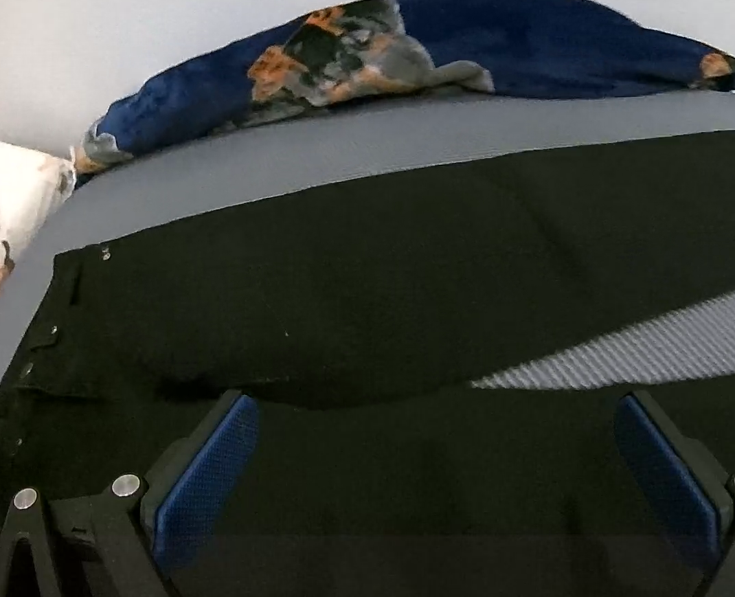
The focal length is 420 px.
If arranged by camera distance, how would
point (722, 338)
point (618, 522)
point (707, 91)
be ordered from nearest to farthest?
point (618, 522)
point (722, 338)
point (707, 91)

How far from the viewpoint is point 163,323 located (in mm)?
291

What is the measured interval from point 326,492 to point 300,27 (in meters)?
0.475

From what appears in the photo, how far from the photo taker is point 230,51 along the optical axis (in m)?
0.450

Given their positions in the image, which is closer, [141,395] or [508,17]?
[141,395]

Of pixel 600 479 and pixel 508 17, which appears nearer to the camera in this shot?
pixel 600 479

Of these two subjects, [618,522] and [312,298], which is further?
[312,298]

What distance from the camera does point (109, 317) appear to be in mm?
316

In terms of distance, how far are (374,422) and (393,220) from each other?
0.519 ft

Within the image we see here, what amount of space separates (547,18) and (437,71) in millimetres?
144

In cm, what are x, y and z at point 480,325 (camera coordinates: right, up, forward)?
(6.3, -1.6, 23.3)

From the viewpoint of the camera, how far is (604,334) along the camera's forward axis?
0.683ft

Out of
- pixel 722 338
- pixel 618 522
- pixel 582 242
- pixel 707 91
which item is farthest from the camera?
pixel 707 91

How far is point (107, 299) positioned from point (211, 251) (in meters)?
0.113

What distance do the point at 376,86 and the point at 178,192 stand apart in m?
0.255

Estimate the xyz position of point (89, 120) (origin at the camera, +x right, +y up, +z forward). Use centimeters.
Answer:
(-55.2, 32.0, 63.4)

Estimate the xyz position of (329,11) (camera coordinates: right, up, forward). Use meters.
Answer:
(-0.059, 0.333, 0.416)

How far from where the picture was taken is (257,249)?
328 mm

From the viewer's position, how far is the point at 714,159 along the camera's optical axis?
269mm

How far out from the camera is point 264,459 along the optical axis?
0.211 meters

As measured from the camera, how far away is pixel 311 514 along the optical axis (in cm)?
18.6

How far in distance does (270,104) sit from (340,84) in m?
0.095

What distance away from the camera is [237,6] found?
0.469 meters
